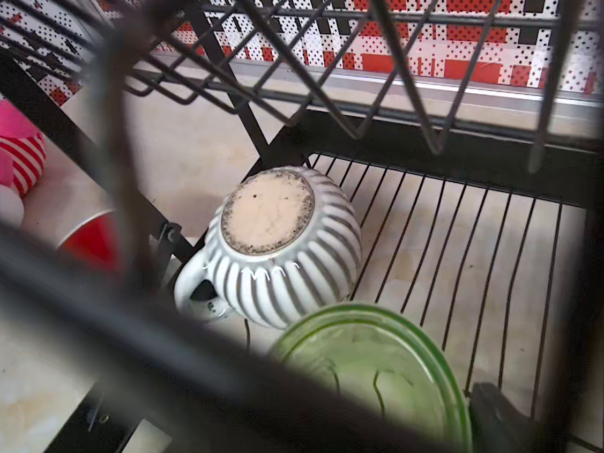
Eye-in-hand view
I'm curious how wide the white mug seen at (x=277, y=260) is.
9.9 cm.
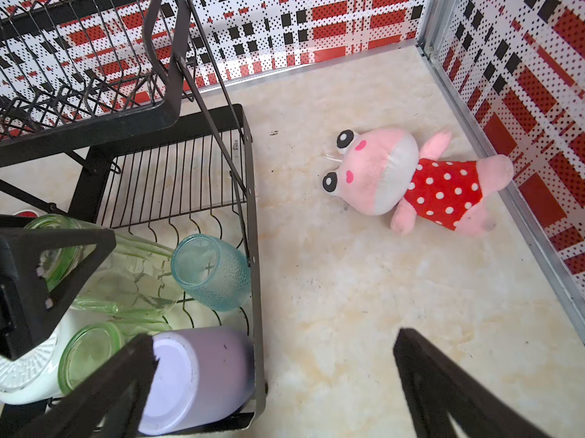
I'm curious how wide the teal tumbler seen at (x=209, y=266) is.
6.6 cm.
